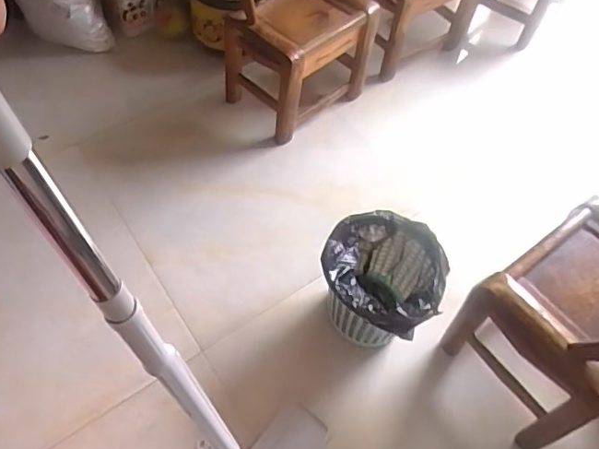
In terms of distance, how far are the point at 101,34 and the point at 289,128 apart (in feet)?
2.428

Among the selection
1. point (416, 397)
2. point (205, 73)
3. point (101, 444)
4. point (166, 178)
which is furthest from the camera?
point (205, 73)

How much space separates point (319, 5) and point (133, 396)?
3.635ft

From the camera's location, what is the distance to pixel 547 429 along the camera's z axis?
1094mm

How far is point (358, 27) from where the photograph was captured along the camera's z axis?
1431 mm

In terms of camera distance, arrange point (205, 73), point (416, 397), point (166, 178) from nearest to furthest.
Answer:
1. point (416, 397)
2. point (166, 178)
3. point (205, 73)

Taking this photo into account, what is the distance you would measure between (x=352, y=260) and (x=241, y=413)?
41.6 centimetres

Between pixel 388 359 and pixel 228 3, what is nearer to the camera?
pixel 388 359

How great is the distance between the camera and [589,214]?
1126 millimetres

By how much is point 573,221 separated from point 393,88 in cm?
75.8

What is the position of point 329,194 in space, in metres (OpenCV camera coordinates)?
(0.084, -0.091, 1.534)

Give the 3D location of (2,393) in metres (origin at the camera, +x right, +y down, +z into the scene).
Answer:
(-0.658, 0.367, 1.186)

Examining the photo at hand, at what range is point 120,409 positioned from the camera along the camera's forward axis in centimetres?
116.3

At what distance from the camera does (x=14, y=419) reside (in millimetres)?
1163

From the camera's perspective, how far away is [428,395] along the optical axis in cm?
124.9

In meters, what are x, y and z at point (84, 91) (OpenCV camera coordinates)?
(-0.709, -0.438, 1.659)

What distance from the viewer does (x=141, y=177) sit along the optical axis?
153.0 cm

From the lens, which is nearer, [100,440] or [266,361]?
[100,440]

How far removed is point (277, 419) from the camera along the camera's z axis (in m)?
1.203

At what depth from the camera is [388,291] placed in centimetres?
135.0

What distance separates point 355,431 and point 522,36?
4.695ft

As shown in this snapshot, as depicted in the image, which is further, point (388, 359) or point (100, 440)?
point (388, 359)

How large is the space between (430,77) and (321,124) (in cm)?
47.7
